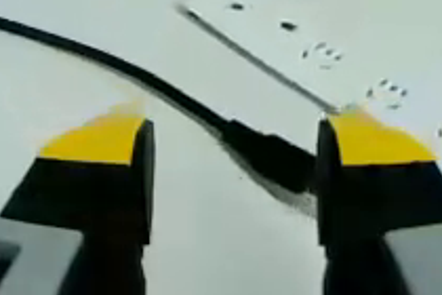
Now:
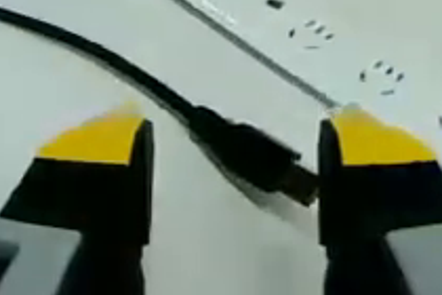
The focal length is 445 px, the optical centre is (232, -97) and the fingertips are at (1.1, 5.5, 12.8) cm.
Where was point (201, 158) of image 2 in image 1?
[230, 165]
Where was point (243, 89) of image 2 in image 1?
[264, 105]
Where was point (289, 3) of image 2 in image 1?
[301, 26]
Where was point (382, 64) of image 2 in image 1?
[387, 82]
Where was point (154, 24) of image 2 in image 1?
[177, 44]
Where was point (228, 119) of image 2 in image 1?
[257, 130]
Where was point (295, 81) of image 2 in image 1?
[310, 97]
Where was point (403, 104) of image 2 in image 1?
[406, 116]
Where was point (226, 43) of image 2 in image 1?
[245, 63]
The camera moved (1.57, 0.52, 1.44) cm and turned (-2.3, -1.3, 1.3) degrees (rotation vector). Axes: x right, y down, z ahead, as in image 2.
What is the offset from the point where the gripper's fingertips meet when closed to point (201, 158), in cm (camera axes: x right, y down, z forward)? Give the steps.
Match in image 1: (230, 165)
Lens distortion: too large to triangulate
Depth ≈ 13.5 cm
Right of the camera ≈ -1.0 cm
Down from the camera ≈ 8.7 cm
Offset = (right, down, depth) − fingertips = (-1.0, 8.7, 13.5) − (1.1, 5.5, 12.8) = (-2.1, 3.2, 0.7) cm
Would the fingertips close on that exact spot? no
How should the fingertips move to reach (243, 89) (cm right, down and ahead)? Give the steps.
Match in image 1: (264, 105)
Lens distortion: large, but it mostly cancels out here
Corrected for the turn = (264, 105) rotated by (2.3, 1.3, -1.3) degrees = (278, 83)
Shift in x = 278 − 243 = 35 px
Pixels from centre = 278 − 232 = 46 px
Depth = (focal length × move right − pixels from centre × move ahead) ÷ shift = (445 × 1.57 − 46 × 1.44) ÷ 35 = (698.65 − 66.24) ÷ 35 = 632.41 ÷ 35 = 18.1 cm
Right of the camera ≈ 0.5 cm
Down from the camera ≈ 8.1 cm
Offset = (right, down, depth) − fingertips = (0.5, 8.1, 18.1) − (1.1, 5.5, 12.8) = (-0.6, 2.6, 5.3) cm
Would the fingertips close on that exact spot? no
